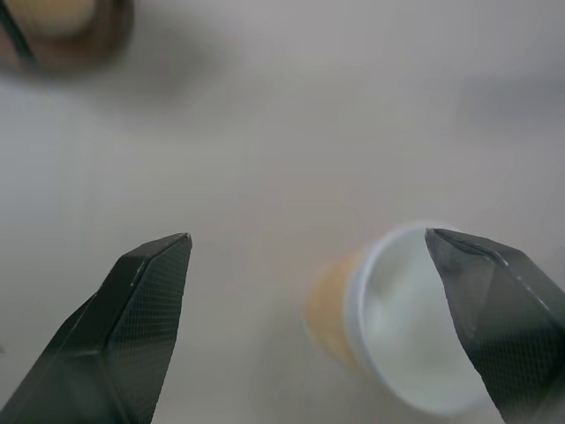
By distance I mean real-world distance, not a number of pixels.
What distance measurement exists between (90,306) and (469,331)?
82 mm

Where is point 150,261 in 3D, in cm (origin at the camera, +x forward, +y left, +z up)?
(7.4, 2.7, -1.1)

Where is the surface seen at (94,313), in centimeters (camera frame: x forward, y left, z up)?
(6.2, 3.3, -1.8)

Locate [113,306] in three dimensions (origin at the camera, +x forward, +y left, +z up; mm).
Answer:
(63, 30, -17)

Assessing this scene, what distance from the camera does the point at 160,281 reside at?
7.8cm

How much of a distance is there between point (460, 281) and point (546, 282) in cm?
1.9

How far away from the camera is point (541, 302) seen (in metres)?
0.062

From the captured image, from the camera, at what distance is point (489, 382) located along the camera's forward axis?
75mm

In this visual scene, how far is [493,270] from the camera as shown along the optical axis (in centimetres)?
7.3

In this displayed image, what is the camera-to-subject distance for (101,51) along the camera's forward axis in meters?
0.201

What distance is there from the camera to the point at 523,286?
0.065 m

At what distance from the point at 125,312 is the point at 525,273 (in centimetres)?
7.7

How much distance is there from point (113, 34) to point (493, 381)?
241 mm

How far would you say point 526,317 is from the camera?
6.4 centimetres

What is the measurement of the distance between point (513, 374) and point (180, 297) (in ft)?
0.252

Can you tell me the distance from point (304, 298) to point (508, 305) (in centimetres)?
13.9

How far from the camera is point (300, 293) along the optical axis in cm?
20.1

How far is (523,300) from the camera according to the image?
0.065 m
